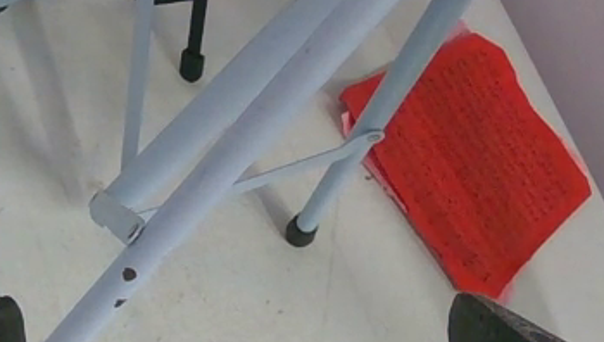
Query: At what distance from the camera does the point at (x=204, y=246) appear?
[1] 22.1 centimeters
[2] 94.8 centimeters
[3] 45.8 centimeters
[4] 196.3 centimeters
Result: [3]
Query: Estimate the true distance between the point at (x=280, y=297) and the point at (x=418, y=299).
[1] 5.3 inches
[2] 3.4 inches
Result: [1]
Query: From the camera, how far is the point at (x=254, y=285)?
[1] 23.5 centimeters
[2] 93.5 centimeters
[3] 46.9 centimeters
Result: [3]
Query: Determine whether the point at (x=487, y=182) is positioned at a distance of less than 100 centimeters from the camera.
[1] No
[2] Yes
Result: [2]
